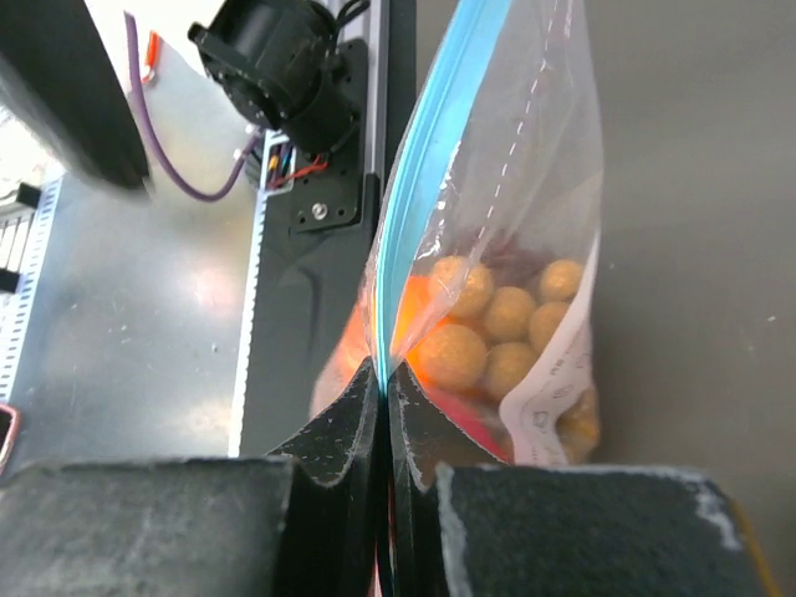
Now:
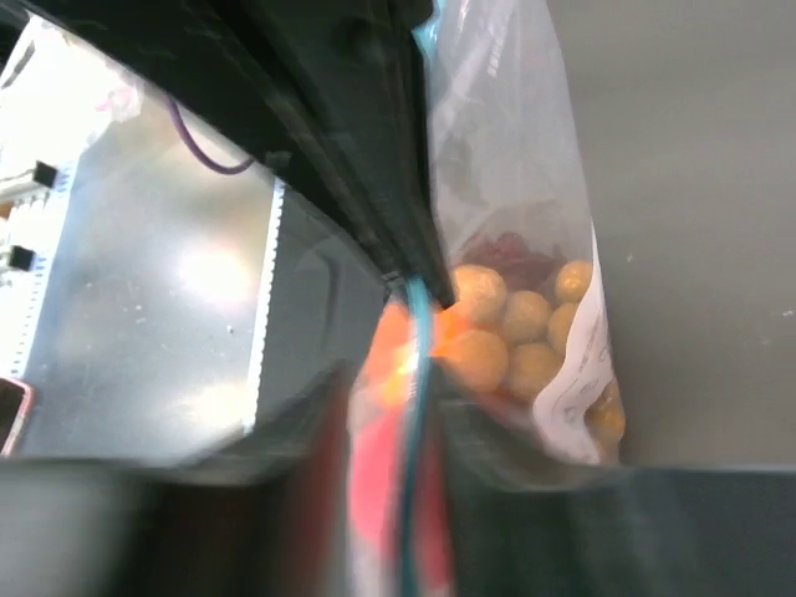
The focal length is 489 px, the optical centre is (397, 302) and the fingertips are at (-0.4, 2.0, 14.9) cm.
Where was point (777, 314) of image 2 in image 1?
[762, 319]
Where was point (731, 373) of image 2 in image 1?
[716, 381]
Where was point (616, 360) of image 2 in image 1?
[596, 368]
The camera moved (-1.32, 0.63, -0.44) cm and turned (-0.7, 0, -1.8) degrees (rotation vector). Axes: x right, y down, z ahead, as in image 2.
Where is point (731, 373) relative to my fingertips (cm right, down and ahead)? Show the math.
Match in image 1: (716, 381)
Lens distortion: small
Without the rotation = (716, 381) rotated by (0.7, 0, 1.8) degrees = (713, 385)
Disparity in x = 713 - 731 = -18 px
Pixels from centre = 713 - 397 = 316 px
Depth = (focal length * move right - pixels from centre * move ahead) / disparity = (489 * (-1.32) - 316 * (-0.44)) / (-18) = (-645.48 - (-139.04)) / (-18) = -506.44 / (-18) = 28.1 cm
Right of the camera: about 19.5 cm
Down from the camera: about 4.1 cm
From the fingertips = (right, down, depth) - fingertips = (19.5, 4.1, 28.1) - (-0.4, 2.0, 14.9) = (19.9, 2.1, 13.2) cm
Would the fingertips close on that exact spot? no
